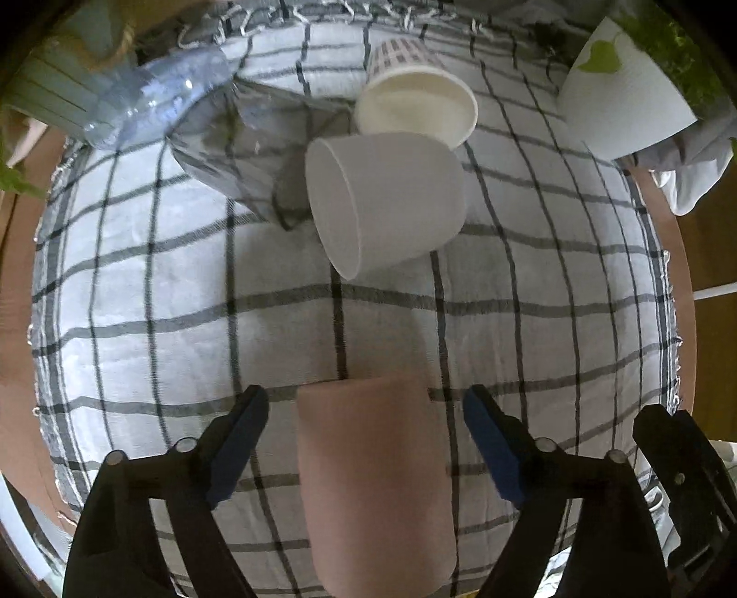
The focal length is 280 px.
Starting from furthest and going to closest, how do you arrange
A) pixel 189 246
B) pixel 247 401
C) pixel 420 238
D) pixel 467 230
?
pixel 467 230 → pixel 189 246 → pixel 420 238 → pixel 247 401

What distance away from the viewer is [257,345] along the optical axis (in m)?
0.149

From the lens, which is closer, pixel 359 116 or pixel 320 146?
pixel 320 146

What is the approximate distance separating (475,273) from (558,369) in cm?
9.8

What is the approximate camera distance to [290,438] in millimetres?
146

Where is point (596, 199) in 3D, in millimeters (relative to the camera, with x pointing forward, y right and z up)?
(195, 229, 113)

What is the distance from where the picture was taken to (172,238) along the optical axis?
14.9 centimetres

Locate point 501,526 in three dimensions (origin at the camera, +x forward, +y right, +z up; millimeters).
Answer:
(151, 103, -162)

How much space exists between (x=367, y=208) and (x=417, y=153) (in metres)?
0.038

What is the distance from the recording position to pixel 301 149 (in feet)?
0.370

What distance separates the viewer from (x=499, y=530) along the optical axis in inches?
5.91

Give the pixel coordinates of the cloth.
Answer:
(161, 322)

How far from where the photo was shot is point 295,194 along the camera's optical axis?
140 millimetres

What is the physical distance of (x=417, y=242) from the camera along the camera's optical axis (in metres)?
0.122

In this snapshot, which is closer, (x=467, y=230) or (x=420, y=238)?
(x=420, y=238)

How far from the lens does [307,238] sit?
158mm

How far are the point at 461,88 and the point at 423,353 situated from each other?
0.156m

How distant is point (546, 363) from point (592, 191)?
187 millimetres
